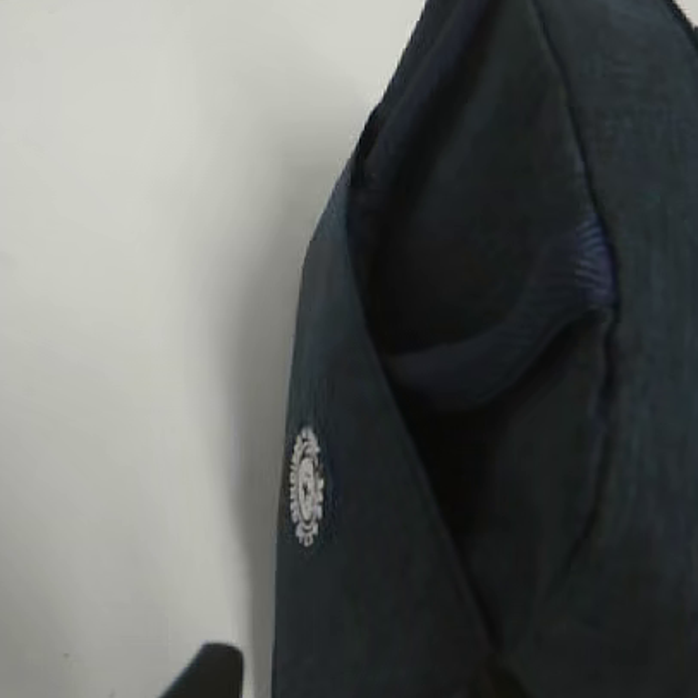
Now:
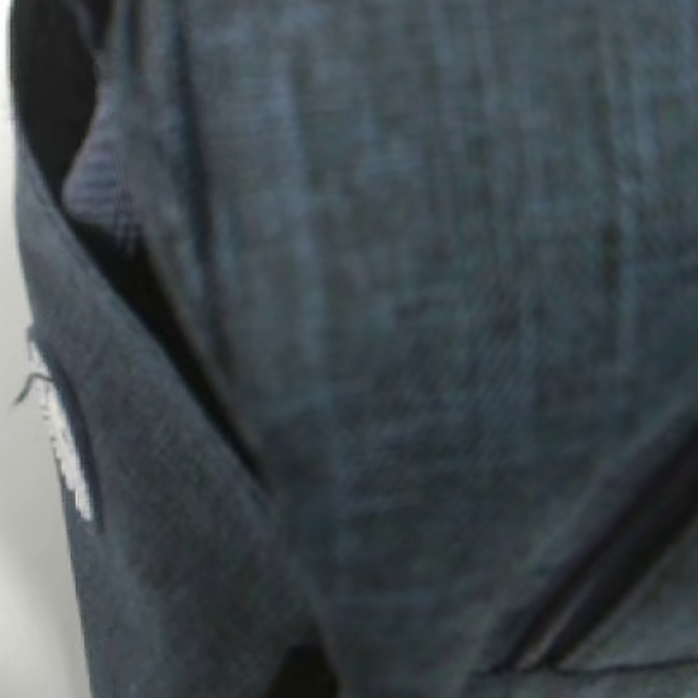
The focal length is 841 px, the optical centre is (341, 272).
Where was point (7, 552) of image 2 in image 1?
[247, 490]
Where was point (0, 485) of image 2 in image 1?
[252, 447]
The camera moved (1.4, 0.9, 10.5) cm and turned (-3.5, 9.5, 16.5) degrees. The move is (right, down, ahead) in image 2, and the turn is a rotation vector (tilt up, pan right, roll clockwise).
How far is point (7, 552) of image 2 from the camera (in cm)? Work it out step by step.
Match in image 1: (247, 490)
Lens distortion: small
Without the rotation = (247, 490) rotated by (3.5, -9.5, -16.5) degrees = (167, 479)
Parallax in x = 167 - 7 = 160 px
Pixels from centre = 167 - 341 = -174 px
Depth = (focal length · move right - pixels from centre · move ahead) / parallax = (841 · 1.4 - (-174) · 10.5) / 160 = (1177.4 - (-1827)) / 160 = 3004.4 / 160 = 18.8 cm
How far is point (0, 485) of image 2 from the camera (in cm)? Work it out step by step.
Match in image 1: (252, 447)
Lens distortion: small
Without the rotation = (252, 447) rotated by (3.5, -9.5, -16.5) degrees = (159, 437)
Parallax in x = 159 - 0 = 159 px
Pixels from centre = 159 - 341 = -182 px
Depth = (focal length · move right - pixels from centre · move ahead) / parallax = (841 · 1.4 - (-182) · 10.5) / 159 = (1177.4 - (-1911)) / 159 = 3088.4 / 159 = 19.4 cm
